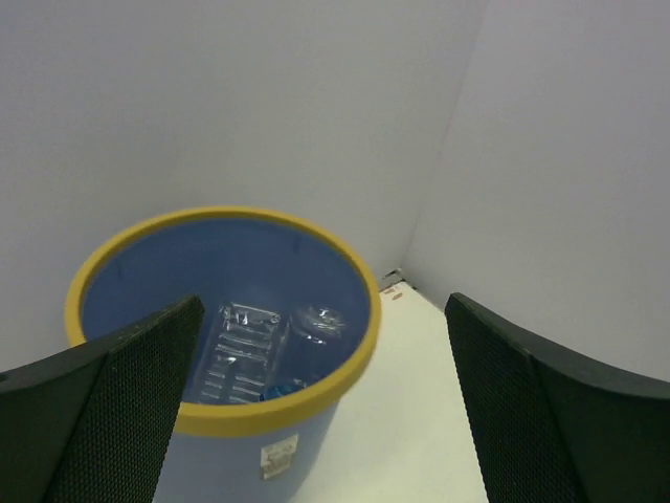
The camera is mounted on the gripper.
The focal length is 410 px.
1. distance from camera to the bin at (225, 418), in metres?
I'd say 0.258m.
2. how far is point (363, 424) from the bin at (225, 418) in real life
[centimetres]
Estimated: 35.4cm.
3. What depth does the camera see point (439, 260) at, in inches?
Point (439, 260) sits about 32.5in away.
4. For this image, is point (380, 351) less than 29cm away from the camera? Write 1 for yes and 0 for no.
0
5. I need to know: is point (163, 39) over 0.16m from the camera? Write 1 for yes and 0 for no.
1
